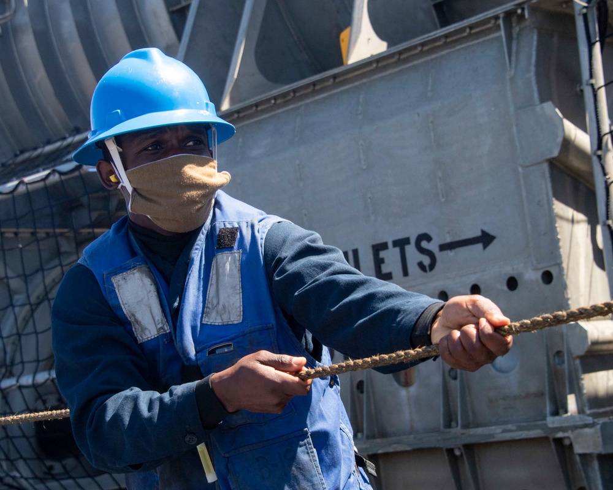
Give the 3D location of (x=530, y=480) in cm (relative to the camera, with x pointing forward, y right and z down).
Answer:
(378, 106, 112)

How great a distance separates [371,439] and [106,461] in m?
2.46

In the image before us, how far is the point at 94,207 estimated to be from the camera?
6695 mm

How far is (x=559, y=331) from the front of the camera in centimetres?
376

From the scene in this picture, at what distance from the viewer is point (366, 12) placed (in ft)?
16.5

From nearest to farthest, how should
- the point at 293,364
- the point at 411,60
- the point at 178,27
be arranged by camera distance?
1. the point at 293,364
2. the point at 411,60
3. the point at 178,27

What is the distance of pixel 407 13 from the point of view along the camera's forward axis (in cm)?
520

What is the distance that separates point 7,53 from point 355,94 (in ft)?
16.1

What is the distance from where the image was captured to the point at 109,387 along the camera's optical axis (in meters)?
2.07

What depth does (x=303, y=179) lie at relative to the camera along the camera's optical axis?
4.85 meters

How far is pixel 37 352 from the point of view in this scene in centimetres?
675

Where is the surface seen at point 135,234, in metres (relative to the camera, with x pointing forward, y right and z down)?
(2.40, -0.52, -0.03)

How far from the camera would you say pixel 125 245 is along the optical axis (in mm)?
2361

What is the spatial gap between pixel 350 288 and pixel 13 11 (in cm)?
678

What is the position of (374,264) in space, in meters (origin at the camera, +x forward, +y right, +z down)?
(4.49, 0.39, 0.11)

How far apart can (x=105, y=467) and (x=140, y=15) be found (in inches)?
239

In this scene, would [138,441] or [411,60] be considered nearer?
[138,441]

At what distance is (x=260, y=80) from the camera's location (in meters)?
5.82

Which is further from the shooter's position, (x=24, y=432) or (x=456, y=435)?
(x=24, y=432)

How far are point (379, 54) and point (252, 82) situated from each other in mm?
1447

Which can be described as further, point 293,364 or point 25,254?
point 25,254

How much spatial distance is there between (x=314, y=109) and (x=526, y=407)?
2199mm

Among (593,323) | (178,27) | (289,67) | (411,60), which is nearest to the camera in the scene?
(593,323)
